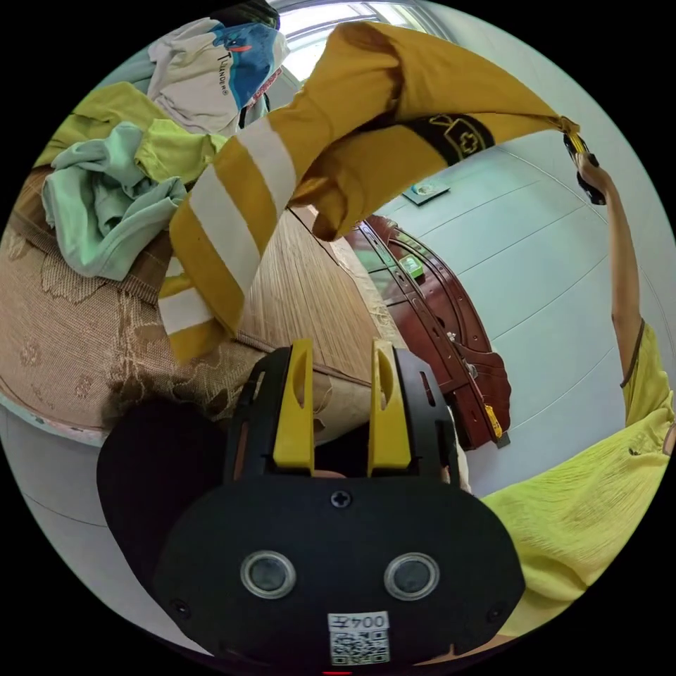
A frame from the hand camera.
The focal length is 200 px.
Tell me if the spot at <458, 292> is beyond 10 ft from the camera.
no
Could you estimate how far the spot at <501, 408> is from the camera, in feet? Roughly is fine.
Close to 4 ft.
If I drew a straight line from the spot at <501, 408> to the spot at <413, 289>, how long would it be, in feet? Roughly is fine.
approx 4 ft
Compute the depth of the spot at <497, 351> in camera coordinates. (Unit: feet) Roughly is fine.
Roughly 5 ft from the viewpoint.
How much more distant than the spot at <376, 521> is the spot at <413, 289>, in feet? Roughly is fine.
6 ft behind.
